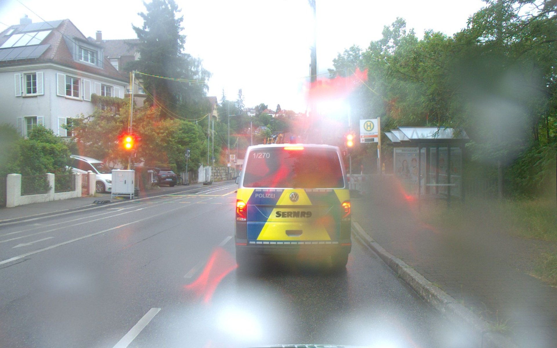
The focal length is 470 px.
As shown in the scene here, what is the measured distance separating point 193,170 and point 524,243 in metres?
37.3

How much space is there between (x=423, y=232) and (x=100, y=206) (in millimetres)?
12935

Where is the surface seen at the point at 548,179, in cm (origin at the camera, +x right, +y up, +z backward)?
(990, -28, -1747)

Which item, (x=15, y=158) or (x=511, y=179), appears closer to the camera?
(x=15, y=158)

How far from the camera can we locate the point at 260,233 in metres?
7.03

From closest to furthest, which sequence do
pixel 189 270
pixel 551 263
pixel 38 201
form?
1. pixel 551 263
2. pixel 189 270
3. pixel 38 201

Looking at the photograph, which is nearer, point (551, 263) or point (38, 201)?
point (551, 263)

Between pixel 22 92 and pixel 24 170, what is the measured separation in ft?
61.5

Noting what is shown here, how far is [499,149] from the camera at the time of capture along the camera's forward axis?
1842 centimetres

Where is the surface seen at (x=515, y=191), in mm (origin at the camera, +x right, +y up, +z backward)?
(9632, -798, -19401)

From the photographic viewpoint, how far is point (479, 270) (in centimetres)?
668

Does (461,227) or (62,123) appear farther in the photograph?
(62,123)

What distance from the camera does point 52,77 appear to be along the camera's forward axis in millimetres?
33682

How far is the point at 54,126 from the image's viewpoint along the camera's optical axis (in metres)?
33.8

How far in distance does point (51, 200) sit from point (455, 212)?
51.9ft

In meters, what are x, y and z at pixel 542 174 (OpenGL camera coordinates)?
(10.28, -0.11, -18.54)

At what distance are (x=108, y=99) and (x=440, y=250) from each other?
34225 mm

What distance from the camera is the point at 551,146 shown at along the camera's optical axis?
52.4 feet

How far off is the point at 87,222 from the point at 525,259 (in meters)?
10.9

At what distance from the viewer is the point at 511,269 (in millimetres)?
6721

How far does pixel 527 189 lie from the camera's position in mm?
18503

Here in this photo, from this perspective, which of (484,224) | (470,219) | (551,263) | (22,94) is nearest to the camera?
(551,263)

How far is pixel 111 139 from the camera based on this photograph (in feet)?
99.8
